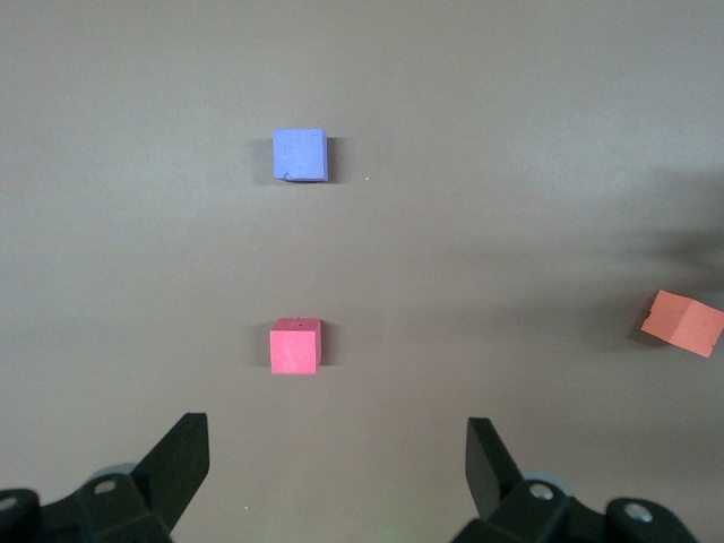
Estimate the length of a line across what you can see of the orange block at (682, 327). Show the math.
True span ≈ 6.3 cm
Edge pixels: (675, 345), (693, 300)
Span in the image = √((693 − 675)² + (345 − 300)²) = 48 px
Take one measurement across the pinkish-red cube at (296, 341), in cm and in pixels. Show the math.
True span ≈ 7.8 cm
Edge pixels: (296, 318), (296, 375)
Span in the image = 375 − 318 = 57 px
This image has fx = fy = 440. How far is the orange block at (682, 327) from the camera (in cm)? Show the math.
Depth = focal length × true span / span in the image = 440 × 6.3 / 48 = 57.8 cm
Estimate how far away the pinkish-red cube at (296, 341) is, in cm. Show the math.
Depth = focal length × true span / span in the image = 440 × 7.8 / 57 = 60.2 cm
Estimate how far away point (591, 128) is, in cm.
58.1
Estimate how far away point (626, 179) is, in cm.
59.2
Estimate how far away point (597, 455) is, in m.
0.661
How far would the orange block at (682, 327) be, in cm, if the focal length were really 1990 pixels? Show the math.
Depth = focal length × true span / span in the image = 1990 × 6.3 / 48 = 261.2 cm
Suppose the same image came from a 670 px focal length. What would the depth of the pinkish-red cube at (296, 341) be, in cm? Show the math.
Depth = focal length × true span / span in the image = 670 × 7.8 / 57 = 91.7 cm
